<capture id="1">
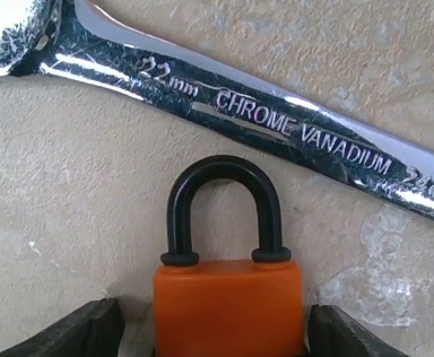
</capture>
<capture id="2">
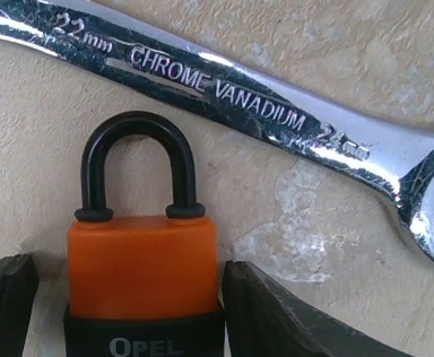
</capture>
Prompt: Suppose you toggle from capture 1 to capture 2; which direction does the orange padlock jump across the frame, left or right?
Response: left

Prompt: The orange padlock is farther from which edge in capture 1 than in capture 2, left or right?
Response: left

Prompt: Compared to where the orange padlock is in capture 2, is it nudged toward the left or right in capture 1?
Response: right

